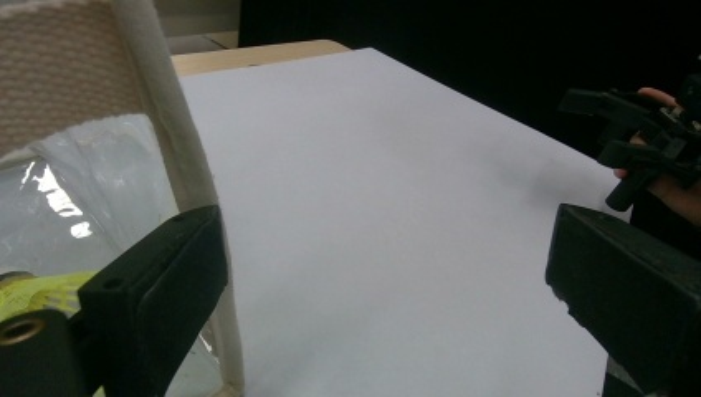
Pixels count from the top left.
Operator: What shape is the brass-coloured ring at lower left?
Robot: Round
Operator: What is the distance between the camera and the spot @ x=42, y=290, in mm?
Robot: 170 mm
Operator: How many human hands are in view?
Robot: One hand is in view, at the right edge.
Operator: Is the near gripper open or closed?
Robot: Open
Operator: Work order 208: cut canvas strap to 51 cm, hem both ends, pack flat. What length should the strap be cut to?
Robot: 51 cm
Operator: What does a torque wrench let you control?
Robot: How tightly a fastener is turned
